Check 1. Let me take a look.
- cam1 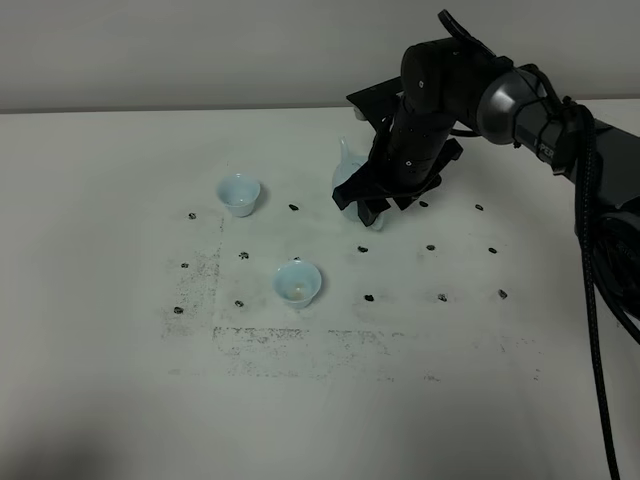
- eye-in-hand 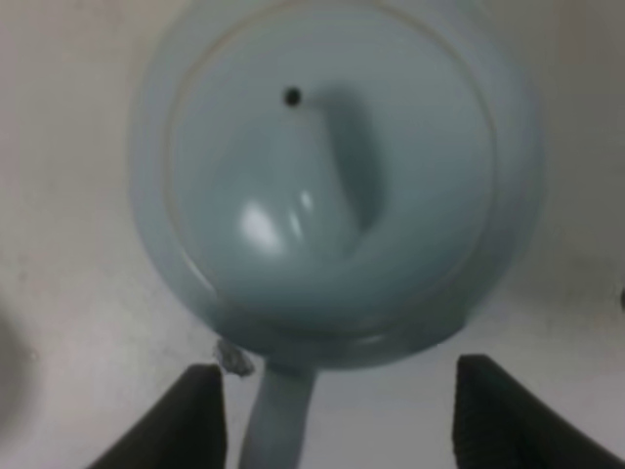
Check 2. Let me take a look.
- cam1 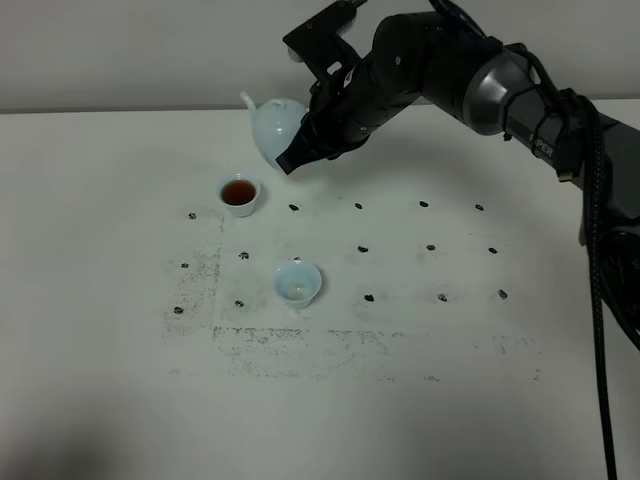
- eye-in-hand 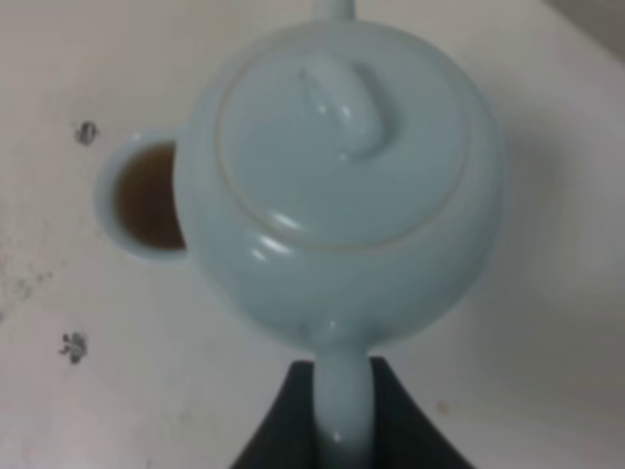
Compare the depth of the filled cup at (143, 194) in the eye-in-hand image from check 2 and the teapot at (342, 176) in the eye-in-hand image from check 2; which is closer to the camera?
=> the teapot
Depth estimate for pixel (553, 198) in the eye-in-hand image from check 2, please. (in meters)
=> 0.265 metres
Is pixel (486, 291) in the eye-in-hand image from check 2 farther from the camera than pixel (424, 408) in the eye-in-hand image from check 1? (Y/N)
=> Y
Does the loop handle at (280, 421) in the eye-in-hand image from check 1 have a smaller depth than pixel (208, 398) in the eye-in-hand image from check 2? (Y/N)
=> Y
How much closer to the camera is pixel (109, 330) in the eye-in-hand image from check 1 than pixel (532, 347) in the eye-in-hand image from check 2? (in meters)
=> 0.076 metres
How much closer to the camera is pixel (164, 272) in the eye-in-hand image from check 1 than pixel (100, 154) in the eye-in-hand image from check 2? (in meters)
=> 0.103 metres
